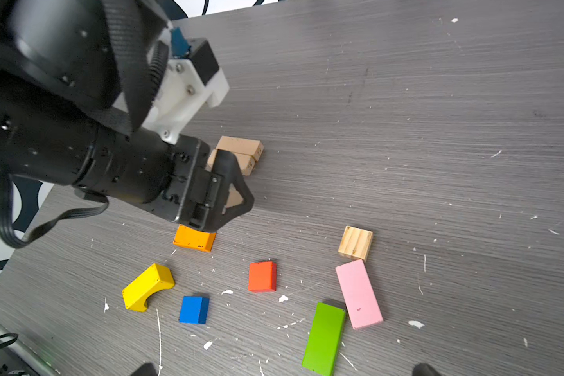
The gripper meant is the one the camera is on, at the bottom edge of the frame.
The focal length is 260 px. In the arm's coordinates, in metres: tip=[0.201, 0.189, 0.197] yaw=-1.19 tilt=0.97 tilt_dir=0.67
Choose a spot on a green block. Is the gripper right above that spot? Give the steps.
Green block: at (323, 339)
Going straight down, the gripper lands at: (359, 364)
Gap right in the image ≈ -0.029 m
Gap up in the image ≈ 0.021 m
Image right, in the arm's axes = (cos(yaw), sin(yaw)) = (cos(-1.19), sin(-1.19)) = (0.372, -0.928)
Image up, in the arm's axes = (-sin(yaw), cos(yaw)) = (0.928, 0.372)
Move = gap right × image right + gap up × image up = -0.029 × (0.372, -0.928) + 0.021 × (0.928, 0.372) = (0.009, 0.035) m
Goal = tip + move = (0.201, 0.189) + (0.009, 0.035) = (0.210, 0.224) m
Length of the move = √(0.009² + 0.035²) = 0.036 m
Lined up (within 0.02 m)? 0.036 ≥ 0.02, so no
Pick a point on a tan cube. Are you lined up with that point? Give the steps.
Tan cube: at (355, 242)
Going straight down, the gripper lands at: (359, 364)
Gap right in the image ≈ 0.012 m
Gap up in the image ≈ 0.109 m
Image right, in the arm's axes = (cos(yaw), sin(yaw)) = (cos(-1.19), sin(-1.19)) = (0.372, -0.928)
Image up, in the arm's axes = (-sin(yaw), cos(yaw)) = (0.928, 0.372)
Move = gap right × image right + gap up × image up = 0.012 × (0.372, -0.928) + 0.109 × (0.928, 0.372) = (0.106, 0.029) m
Goal = tip + move = (0.201, 0.189) + (0.106, 0.029) = (0.307, 0.218) m
Length of the move = √(0.106² + 0.029²) = 0.110 m
Lined up (within 0.02 m)? 0.110 ≥ 0.02, so no
